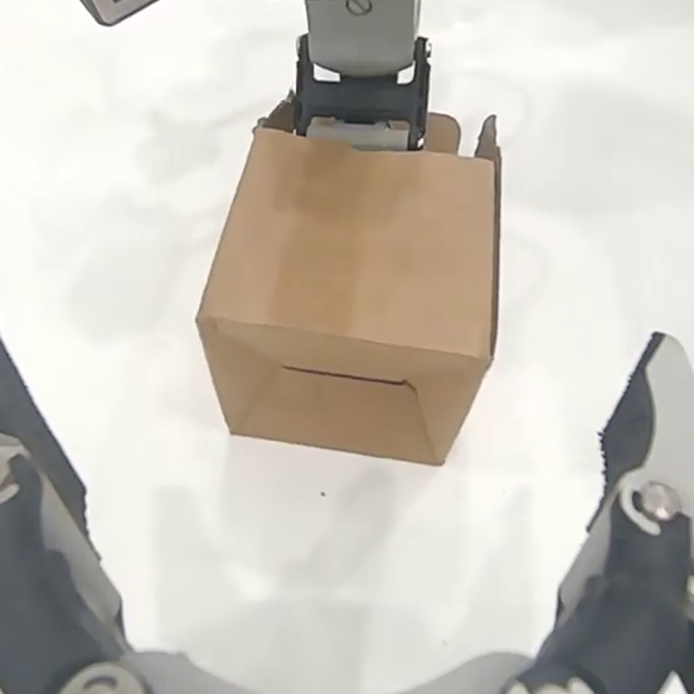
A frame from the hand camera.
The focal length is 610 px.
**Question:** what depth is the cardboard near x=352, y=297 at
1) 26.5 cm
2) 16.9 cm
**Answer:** 2)

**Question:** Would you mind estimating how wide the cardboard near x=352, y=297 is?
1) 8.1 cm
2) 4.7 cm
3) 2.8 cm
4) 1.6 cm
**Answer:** 1)

